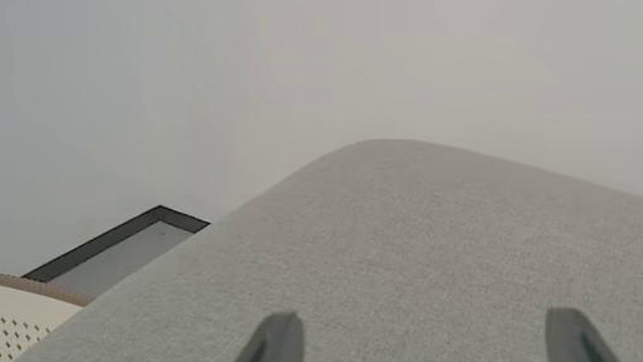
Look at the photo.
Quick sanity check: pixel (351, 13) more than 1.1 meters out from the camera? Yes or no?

no

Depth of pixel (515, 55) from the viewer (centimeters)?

about 71 centimeters

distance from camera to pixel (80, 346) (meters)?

about 0.31 meters

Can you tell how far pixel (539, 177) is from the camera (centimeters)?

about 47 centimeters

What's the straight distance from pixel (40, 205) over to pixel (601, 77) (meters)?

about 0.74 meters

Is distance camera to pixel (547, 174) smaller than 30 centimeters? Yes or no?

no

